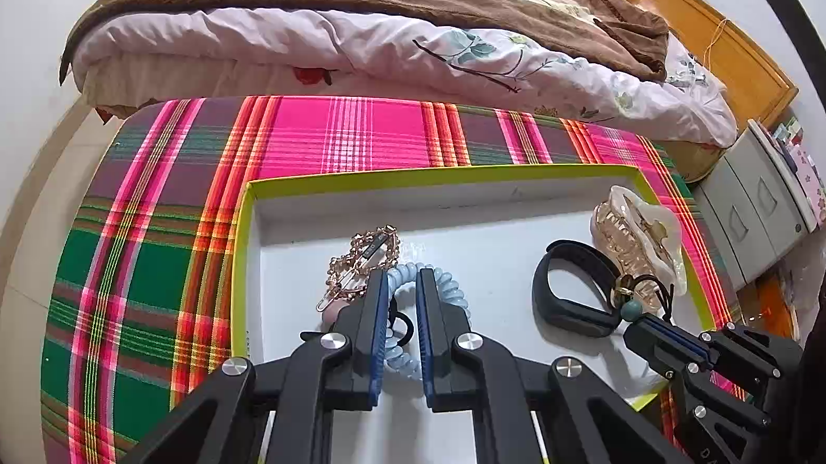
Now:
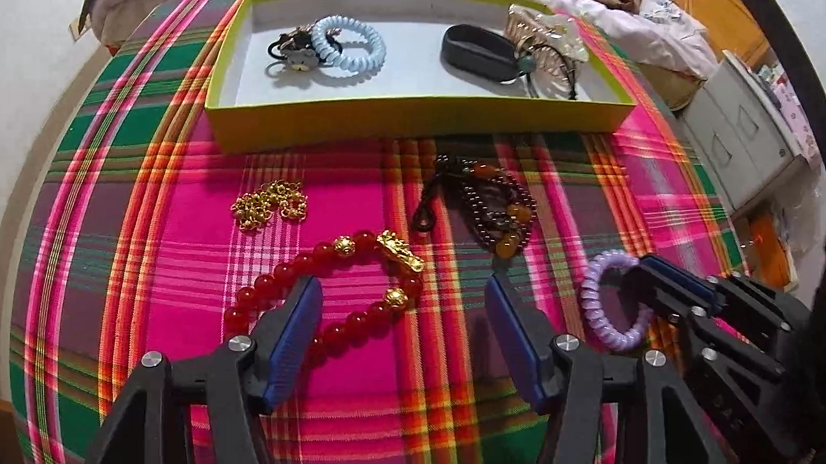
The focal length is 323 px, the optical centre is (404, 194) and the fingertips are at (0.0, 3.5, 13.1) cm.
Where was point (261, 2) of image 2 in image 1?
[264, 199]
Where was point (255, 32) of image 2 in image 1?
[264, 246]
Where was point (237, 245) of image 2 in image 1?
out of view
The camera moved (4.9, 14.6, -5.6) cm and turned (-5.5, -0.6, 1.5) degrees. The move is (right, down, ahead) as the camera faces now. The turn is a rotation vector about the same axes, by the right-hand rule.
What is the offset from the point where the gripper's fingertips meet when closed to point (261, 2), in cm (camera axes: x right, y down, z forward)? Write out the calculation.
Match in image 1: (264, 199)
Lens distortion: too large to triangulate
Depth: about 20.8 cm
Right of the camera: about -11.7 cm
Down from the camera: about -15.6 cm
From the fingertips = (right, down, depth) - fingertips = (-11.7, -15.6, 20.8) - (0.0, 3.5, 13.1) = (-11.7, -19.1, 7.7) cm
Between the fingers? no
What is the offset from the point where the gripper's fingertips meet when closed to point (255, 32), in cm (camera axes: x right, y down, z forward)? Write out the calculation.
Match in image 1: (264, 246)
Lens distortion: too large to triangulate
Depth: about 21.6 cm
Right of the camera: about -12.1 cm
Down from the camera: about -13.0 cm
From the fingertips = (right, down, depth) - fingertips = (-12.1, -13.0, 21.6) - (0.0, 3.5, 13.1) = (-12.1, -16.5, 8.5) cm
Between the fingers? no
